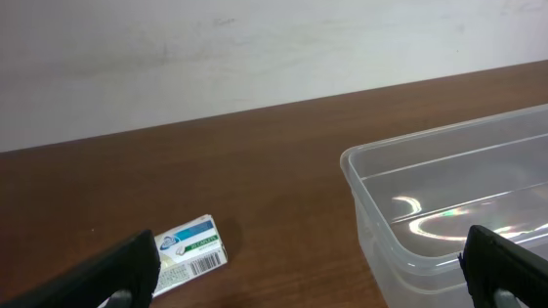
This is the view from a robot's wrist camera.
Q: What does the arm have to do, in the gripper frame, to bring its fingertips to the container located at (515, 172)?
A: 0.215 meters right, 0.113 meters down, 0.212 meters forward
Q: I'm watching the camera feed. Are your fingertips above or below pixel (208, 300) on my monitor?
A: above
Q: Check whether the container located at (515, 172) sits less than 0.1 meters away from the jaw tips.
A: no
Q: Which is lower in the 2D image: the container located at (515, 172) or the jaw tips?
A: the jaw tips
